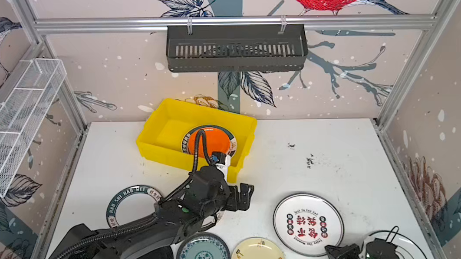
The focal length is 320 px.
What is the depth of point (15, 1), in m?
0.889
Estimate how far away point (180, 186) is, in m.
0.698
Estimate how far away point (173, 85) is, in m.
1.165
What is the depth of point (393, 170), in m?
1.109
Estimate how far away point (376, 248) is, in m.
0.678
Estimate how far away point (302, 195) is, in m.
0.980
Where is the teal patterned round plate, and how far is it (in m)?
(204, 258), 0.890 m
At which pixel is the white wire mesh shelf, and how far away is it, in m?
(13, 122), 0.823 m
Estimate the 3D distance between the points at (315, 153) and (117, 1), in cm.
81.8
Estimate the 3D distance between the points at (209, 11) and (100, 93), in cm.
51.8
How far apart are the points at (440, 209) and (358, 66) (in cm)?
53.7
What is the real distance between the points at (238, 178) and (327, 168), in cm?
32.2
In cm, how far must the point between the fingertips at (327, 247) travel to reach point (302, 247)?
6.8
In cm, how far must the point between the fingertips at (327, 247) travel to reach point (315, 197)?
15.6
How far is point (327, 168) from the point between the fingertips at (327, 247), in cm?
33.1
